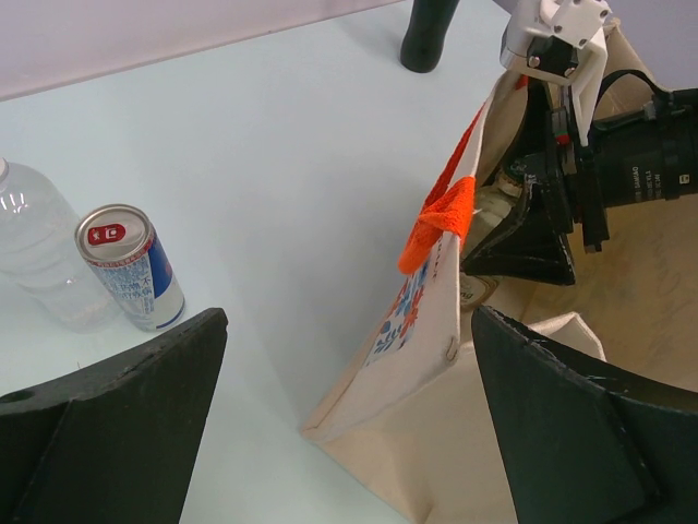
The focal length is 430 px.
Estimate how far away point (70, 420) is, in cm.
6.9
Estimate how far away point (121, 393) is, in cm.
8.3
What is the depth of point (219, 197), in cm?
49.7
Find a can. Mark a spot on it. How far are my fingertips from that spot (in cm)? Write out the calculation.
Where the fingertips would meet: pixel (347, 316), depth ≈ 14.9 cm
Can: pixel (117, 240), depth ≈ 30.5 cm
Ahead = object depth - fingertip depth = 30.5 - 14.9 = 15.6 cm
Right of the fingertips ≈ -16.8 cm
Down from the fingertips ≈ -3.6 cm
Straight-line distance = sqrt(ahead^2 + right^2 + down^2) = sqrt(15.6^2 + (-16.8)^2 + (-3.6)^2) = 23.2 cm
